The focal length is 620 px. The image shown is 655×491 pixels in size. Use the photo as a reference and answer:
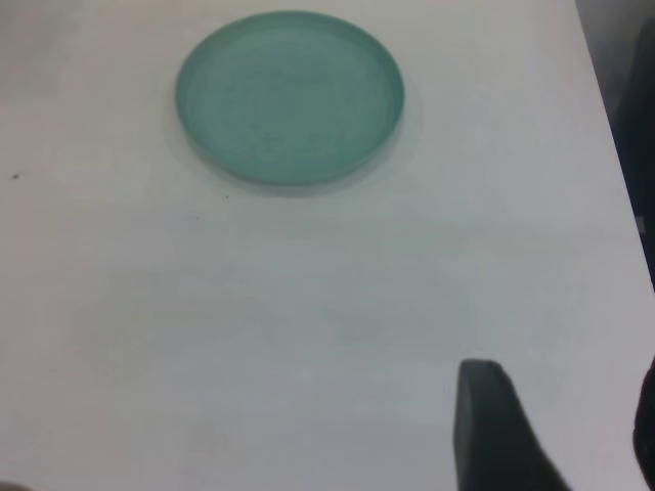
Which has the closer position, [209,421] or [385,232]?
[209,421]

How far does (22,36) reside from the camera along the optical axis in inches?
24.37

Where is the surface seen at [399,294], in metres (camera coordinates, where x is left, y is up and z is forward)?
(-0.060, -0.034, 0.481)

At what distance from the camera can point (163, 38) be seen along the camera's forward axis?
24.47 inches

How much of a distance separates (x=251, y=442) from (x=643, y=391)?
0.915 feet

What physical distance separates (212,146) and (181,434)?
24.6 cm

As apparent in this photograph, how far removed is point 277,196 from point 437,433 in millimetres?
229

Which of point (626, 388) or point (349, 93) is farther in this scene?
point (349, 93)

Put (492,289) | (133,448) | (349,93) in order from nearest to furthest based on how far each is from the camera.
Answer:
(133,448), (492,289), (349,93)

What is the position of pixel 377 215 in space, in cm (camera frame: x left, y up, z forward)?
(-4.6, 3.0, 51.8)

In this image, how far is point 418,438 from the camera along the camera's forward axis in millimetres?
424

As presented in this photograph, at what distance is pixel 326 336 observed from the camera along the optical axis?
462mm

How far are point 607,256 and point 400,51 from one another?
0.278 metres

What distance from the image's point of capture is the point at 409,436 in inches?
16.73

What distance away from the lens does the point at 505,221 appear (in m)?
0.516

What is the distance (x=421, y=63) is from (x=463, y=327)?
0.281 meters

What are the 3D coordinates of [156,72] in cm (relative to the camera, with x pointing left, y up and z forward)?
(15.8, 17.1, 59.7)

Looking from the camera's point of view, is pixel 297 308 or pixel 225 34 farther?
pixel 225 34

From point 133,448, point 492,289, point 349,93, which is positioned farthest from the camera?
point 349,93

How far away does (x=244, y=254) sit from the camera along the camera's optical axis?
1.631 feet

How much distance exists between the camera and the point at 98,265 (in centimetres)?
48.9

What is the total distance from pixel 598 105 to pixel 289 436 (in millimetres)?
416

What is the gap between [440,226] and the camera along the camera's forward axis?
1.683 ft
